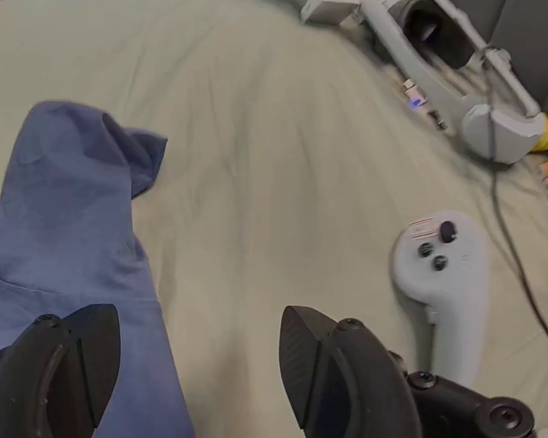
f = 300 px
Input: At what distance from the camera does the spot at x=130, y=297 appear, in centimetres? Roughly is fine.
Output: 15
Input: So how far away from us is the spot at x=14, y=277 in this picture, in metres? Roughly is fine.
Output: 0.16
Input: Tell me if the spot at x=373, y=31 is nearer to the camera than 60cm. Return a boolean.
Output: true
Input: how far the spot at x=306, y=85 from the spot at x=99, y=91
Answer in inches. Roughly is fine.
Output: 8
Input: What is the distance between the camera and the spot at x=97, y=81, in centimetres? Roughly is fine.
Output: 23
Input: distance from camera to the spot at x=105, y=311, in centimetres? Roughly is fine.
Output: 11
